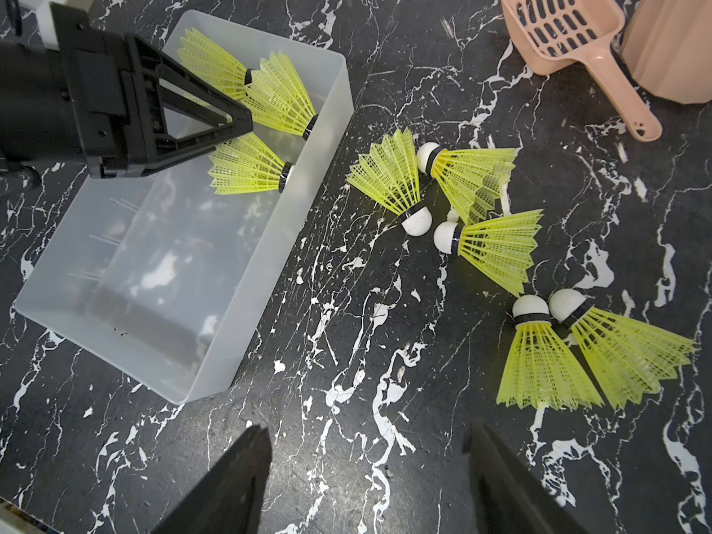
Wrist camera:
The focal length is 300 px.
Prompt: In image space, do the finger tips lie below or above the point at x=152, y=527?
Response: above

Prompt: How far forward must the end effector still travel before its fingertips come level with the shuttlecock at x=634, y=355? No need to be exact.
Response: 10 cm

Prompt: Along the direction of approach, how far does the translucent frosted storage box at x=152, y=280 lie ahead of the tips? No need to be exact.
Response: 20 cm

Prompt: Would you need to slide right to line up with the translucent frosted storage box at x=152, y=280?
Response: no

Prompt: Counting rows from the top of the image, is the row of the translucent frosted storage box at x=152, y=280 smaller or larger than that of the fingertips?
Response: smaller

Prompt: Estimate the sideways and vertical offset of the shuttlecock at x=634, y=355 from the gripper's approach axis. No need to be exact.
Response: right 18 cm, then down 5 cm

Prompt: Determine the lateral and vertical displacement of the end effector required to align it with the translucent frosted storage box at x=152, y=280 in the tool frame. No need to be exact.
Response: left 21 cm, then down 5 cm

